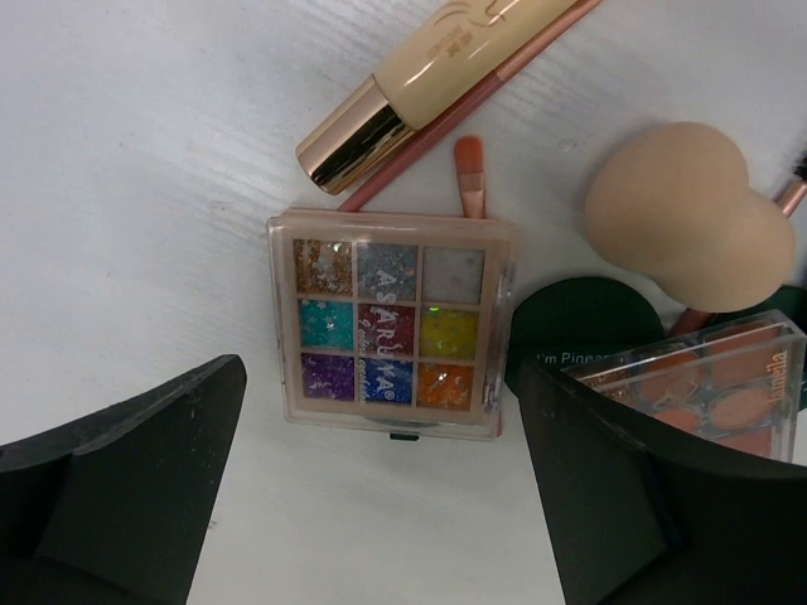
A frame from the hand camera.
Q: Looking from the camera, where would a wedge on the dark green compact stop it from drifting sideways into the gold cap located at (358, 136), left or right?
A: left
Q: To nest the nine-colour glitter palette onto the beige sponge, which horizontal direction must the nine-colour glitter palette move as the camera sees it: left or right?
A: right
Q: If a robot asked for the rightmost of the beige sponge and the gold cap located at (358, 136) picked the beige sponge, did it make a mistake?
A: no
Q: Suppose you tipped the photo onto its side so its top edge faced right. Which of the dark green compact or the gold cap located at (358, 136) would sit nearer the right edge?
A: the gold cap
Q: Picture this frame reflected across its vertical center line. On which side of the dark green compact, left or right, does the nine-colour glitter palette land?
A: right
